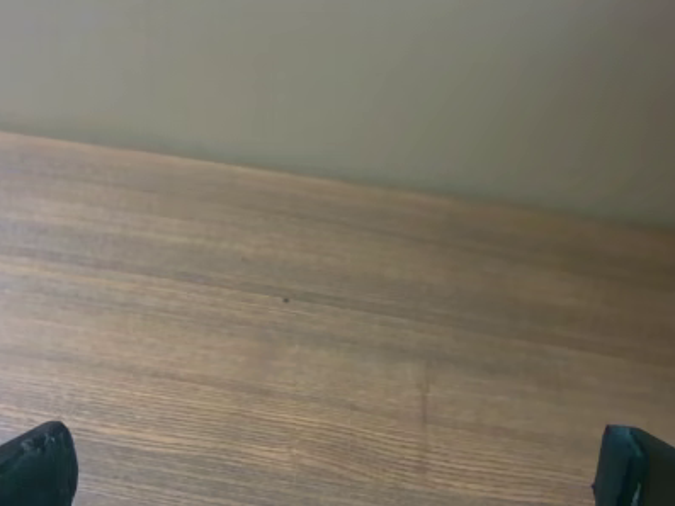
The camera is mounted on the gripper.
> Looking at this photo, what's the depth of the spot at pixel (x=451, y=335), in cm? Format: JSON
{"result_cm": 40.9}
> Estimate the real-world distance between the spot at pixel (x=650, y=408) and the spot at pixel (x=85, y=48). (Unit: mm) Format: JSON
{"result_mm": 614}
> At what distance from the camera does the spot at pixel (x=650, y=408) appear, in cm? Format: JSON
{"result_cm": 37.0}
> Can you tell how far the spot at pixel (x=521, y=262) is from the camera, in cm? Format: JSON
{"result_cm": 51.7}
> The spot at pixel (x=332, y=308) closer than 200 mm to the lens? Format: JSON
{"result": false}
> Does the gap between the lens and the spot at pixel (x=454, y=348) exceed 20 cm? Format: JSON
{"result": true}
